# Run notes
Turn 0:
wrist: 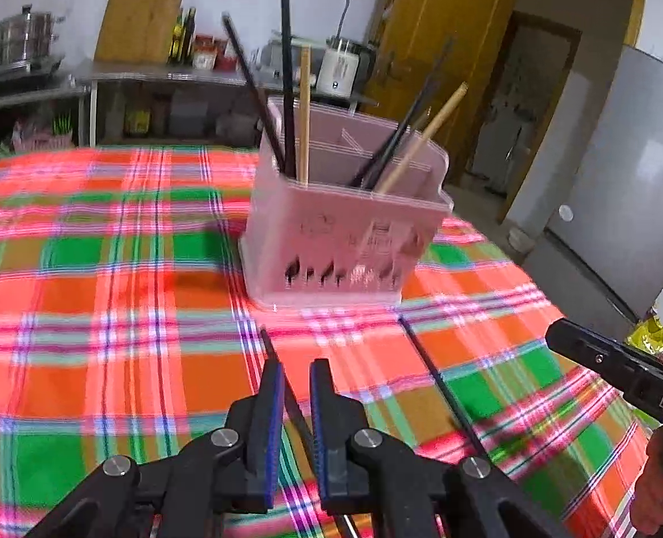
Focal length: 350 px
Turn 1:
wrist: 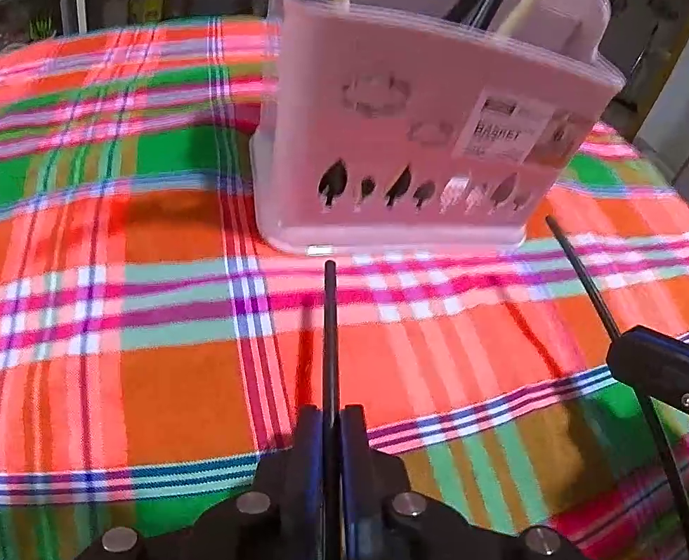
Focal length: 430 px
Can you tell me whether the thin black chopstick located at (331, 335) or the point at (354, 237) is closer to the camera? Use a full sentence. Of the point at (354, 237) and the thin black chopstick located at (331, 335), the one nearer the lens is the thin black chopstick located at (331, 335).
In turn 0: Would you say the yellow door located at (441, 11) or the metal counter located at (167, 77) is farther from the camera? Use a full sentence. In terms of distance to the camera, between the yellow door located at (441, 11) and the metal counter located at (167, 77) the larger belongs to the yellow door.
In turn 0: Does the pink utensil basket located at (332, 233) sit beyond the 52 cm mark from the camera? nope
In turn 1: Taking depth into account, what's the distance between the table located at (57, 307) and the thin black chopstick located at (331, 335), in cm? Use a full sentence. The distance of the table located at (57, 307) from the thin black chopstick located at (331, 335) is about 11.0 cm.
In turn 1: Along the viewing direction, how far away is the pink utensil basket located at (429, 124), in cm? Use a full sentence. The camera is separated from the pink utensil basket located at (429, 124) by 15.3 cm.
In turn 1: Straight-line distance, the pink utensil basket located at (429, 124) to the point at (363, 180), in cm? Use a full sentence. A string stretched from the pink utensil basket located at (429, 124) to the point at (363, 180) would measure 3.6 cm.
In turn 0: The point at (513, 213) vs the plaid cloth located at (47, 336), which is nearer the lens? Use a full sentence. Looking at the point at (513, 213) and the plaid cloth located at (47, 336), the camera sits closer to the plaid cloth located at (47, 336).
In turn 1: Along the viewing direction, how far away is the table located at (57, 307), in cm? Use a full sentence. The distance between the lens and the table located at (57, 307) is 14.3 cm.
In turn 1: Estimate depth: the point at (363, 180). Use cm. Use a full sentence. The range from the camera to the point at (363, 180) is 17.2 cm.
